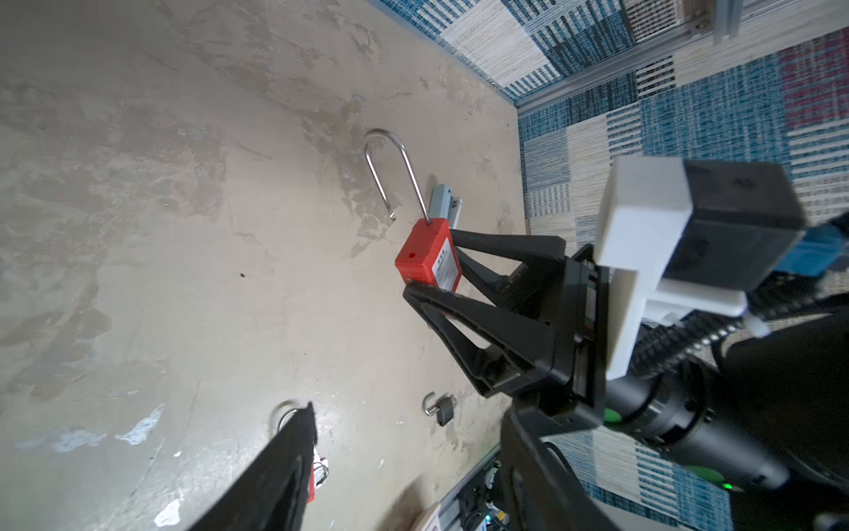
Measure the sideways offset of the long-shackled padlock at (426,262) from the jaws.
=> Right 0.5 inches
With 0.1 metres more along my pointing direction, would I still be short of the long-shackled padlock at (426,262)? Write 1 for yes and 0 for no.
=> 0
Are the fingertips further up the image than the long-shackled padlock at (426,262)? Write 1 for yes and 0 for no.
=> 0
